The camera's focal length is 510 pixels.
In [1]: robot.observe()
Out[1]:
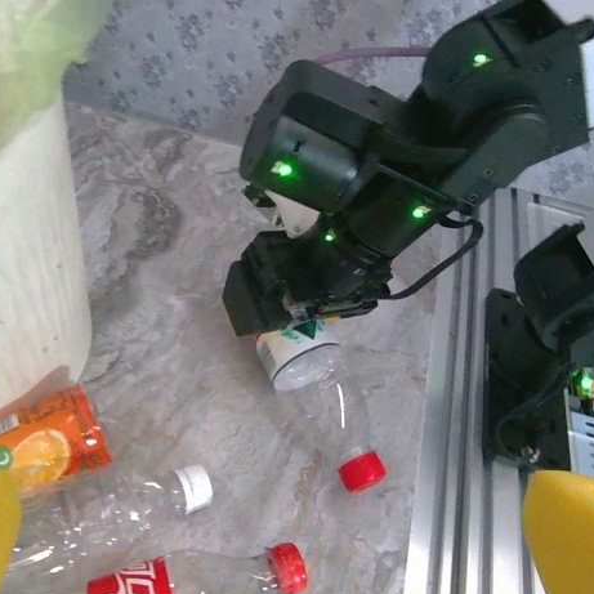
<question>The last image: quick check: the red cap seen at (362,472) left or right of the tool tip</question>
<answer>Right</answer>
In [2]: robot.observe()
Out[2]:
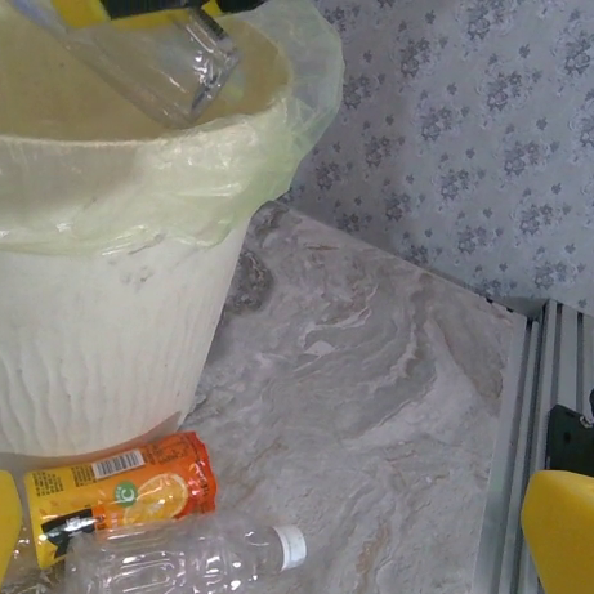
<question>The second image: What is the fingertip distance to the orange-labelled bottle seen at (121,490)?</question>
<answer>10.9 inches</answer>
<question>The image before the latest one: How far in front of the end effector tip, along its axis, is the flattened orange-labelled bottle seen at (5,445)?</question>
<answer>7.1 inches</answer>
